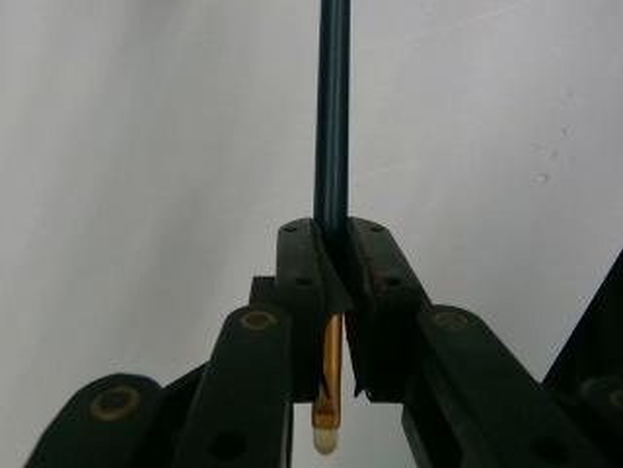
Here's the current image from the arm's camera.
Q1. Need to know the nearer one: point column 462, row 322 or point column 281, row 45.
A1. point column 462, row 322

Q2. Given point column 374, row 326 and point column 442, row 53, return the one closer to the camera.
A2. point column 374, row 326

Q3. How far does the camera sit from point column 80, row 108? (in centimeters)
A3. about 19.3 cm

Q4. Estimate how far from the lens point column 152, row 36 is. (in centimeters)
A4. about 19.0 cm

